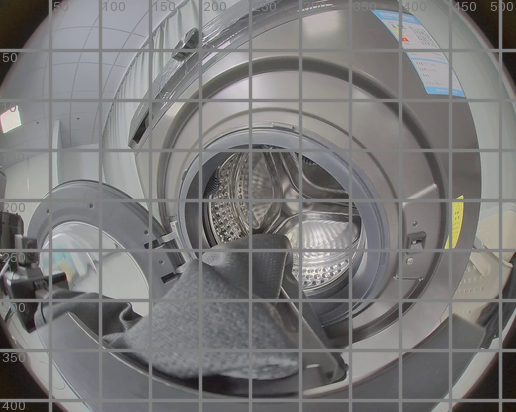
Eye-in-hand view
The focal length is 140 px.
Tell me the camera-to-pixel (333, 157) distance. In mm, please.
110mm

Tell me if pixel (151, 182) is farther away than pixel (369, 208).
yes

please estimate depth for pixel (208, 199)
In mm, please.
286mm

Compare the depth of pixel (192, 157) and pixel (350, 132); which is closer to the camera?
pixel (350, 132)

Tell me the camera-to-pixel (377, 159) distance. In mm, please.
96mm

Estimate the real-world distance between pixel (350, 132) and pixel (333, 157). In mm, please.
28mm

